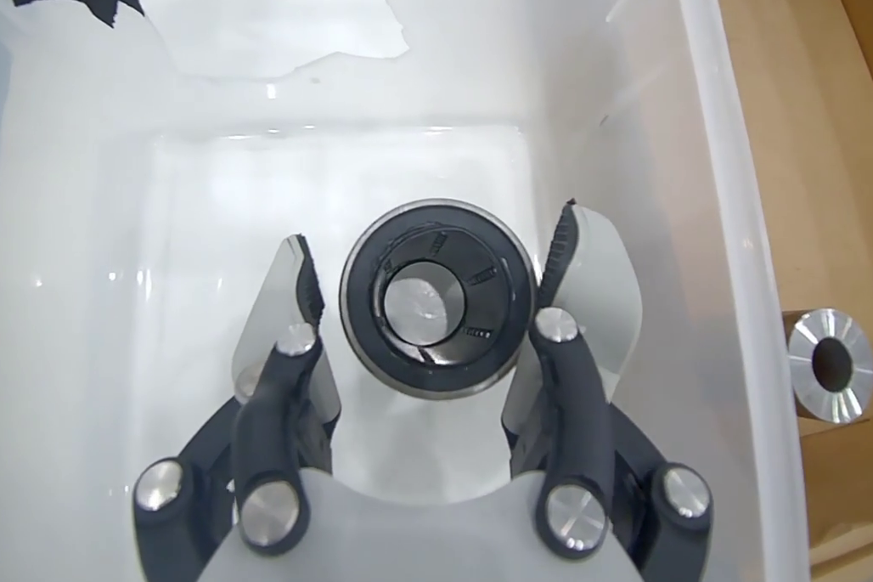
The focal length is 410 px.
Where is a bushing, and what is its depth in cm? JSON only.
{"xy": [831, 365], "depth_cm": 12.8}
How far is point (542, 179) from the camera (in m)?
0.180
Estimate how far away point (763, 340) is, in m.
0.080
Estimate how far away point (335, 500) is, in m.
0.058
